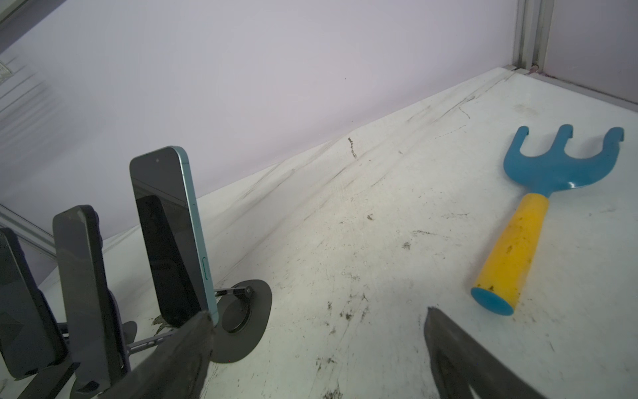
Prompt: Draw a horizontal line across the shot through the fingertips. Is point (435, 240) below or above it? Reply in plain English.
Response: In the shot, point (435, 240) is above the fingertips.

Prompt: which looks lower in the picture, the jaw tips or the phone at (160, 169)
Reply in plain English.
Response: In the picture, the jaw tips appear lower than the phone at (160, 169).

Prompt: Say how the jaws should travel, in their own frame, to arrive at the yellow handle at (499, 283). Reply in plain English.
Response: The hand-frame displacement from the fingertips to the yellow handle at (499, 283) is 12.6 centimeters to the right, 3.2 centimeters down and 5.1 centimeters forward.

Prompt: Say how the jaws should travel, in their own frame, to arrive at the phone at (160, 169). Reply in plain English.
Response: 12.9 centimeters to the left, 2.3 centimeters up and 11.0 centimeters forward from the fingertips.

